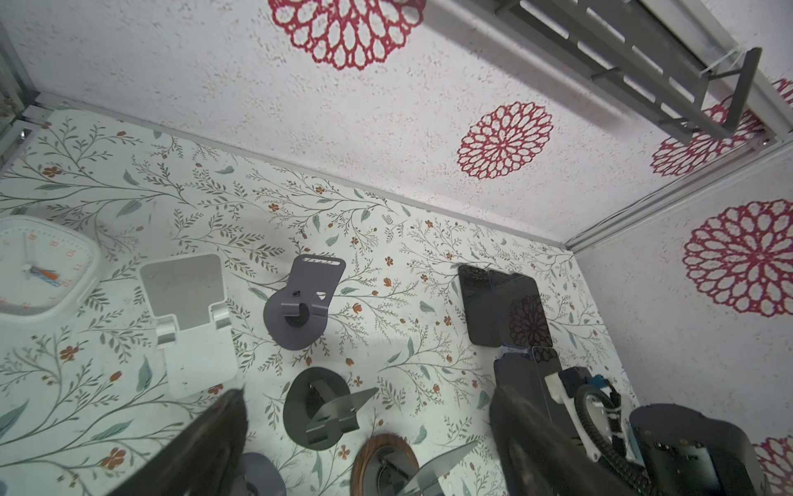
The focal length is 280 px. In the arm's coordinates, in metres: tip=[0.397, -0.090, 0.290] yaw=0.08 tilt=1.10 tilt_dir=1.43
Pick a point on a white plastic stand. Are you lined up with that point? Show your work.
White plastic stand: at (183, 280)
Where the gripper would land, going straight down: (276, 428)
Gap right in the image ≈ -0.112 m
Gap up in the image ≈ 0.102 m
Image right, in the arm's axes = (cos(yaw), sin(yaw)) = (cos(0.08), sin(0.08)) = (0.997, 0.080)
Image up, in the arm's axes = (-sin(yaw), cos(yaw)) = (-0.080, 0.997)
Move = gap right · image right + gap up · image up = -0.112 · (0.997, 0.080) + 0.102 · (-0.080, 0.997) = (-0.120, 0.093) m
Target = tip + move = (0.397, -0.090) + (-0.120, 0.093) = (0.277, 0.003) m
Length of the move = √((-0.120)² + 0.093²) = 0.152 m
Lined up (within 0.02 m)? 0.152 ≥ 0.02, so no
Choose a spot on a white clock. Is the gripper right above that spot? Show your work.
White clock: at (51, 259)
Where the gripper would land, going straight down: (276, 428)
Gap right in the image ≈ -0.243 m
Gap up in the image ≈ 0.128 m
Image right, in the arm's axes = (cos(yaw), sin(yaw)) = (cos(0.08), sin(0.08)) = (0.997, 0.080)
Image up, in the arm's axes = (-sin(yaw), cos(yaw)) = (-0.080, 0.997)
Move = gap right · image right + gap up · image up = -0.243 · (0.997, 0.080) + 0.128 · (-0.080, 0.997) = (-0.253, 0.108) m
Target = tip + move = (0.397, -0.090) + (-0.253, 0.108) = (0.144, 0.018) m
Length of the move = √((-0.253)² + 0.108²) = 0.275 m
Lined up (within 0.02 m)? 0.275 ≥ 0.02, so no
